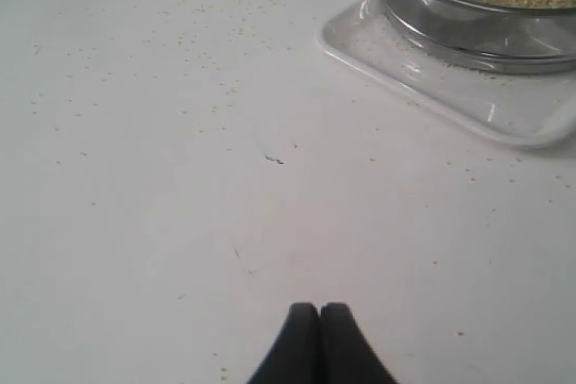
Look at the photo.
Suppose the sieve at (503, 30) gets flicked horizontally so it leaves the picture as soon as possible. Does it go right or left?
=> Right
A hand reaching in from which edge of the photo is less likely to knock the sieve at (503, 30), right or left?
=> Left
